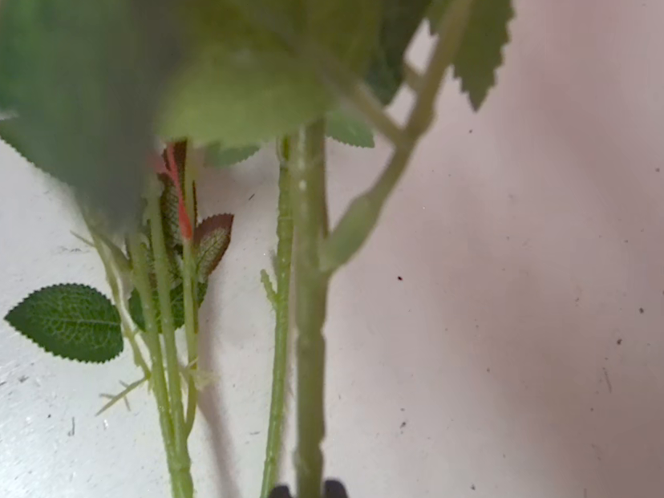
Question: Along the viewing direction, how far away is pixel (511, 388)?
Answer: Roughly 9in.

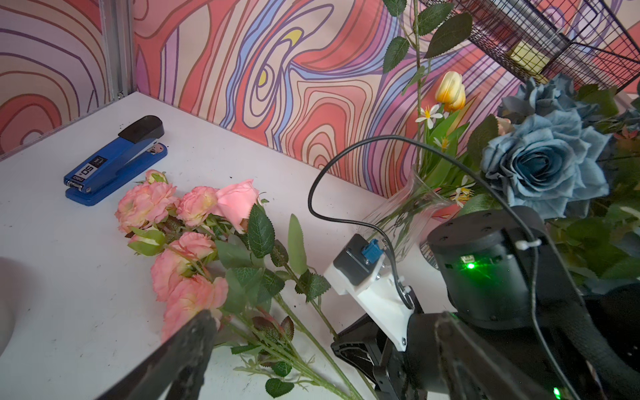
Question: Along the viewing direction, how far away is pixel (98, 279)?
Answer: Roughly 9in.

